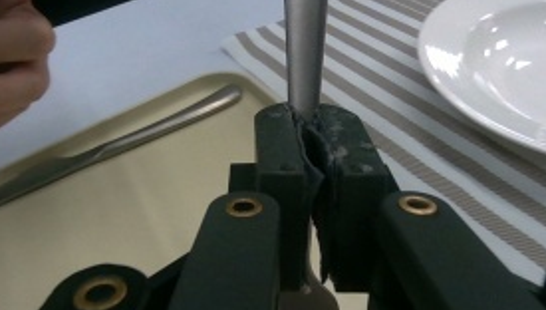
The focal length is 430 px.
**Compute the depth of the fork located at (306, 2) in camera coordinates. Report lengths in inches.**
3.7

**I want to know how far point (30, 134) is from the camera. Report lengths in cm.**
32.8

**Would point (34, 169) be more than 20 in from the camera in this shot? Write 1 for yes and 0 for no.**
0

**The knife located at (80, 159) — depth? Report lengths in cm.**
28.7

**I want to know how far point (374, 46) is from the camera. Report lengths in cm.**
35.2

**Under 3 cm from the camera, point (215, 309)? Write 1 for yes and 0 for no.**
0

